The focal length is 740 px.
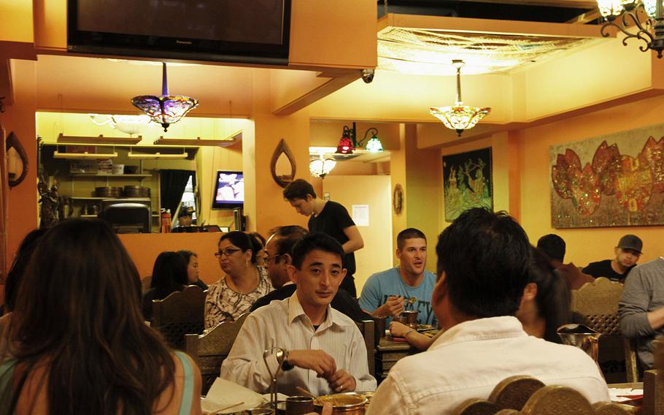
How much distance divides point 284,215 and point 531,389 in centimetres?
738

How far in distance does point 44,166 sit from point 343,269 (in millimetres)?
10149

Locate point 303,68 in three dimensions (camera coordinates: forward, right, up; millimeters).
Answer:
(6121, -237, 1143)

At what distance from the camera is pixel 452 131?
38.4 feet

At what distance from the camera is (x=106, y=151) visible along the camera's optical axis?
1252cm

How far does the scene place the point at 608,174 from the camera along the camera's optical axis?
8828mm

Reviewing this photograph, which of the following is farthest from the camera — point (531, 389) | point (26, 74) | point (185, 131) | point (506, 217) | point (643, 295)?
point (185, 131)

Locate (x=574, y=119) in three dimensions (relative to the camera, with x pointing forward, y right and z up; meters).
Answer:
(9.59, 3.13, 1.13)

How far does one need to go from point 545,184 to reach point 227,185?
5088 millimetres

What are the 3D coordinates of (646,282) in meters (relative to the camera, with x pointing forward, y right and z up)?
(3.86, 1.63, -0.39)

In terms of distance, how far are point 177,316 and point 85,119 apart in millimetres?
7083

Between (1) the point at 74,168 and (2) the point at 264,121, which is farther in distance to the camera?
(1) the point at 74,168

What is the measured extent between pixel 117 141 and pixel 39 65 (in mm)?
2390

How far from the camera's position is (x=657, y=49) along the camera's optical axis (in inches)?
181

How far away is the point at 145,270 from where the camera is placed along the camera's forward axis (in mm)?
8578

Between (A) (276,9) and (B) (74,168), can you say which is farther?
(B) (74,168)

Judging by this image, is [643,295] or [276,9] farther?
[276,9]

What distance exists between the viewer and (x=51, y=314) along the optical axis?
1.54m

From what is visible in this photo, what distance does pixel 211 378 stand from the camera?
10.5ft

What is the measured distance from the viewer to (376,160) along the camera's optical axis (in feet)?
53.0

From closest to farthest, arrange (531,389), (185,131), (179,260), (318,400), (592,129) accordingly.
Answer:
(531,389) → (318,400) → (179,260) → (592,129) → (185,131)

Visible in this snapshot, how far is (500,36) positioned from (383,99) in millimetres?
2375

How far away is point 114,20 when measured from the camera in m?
5.36
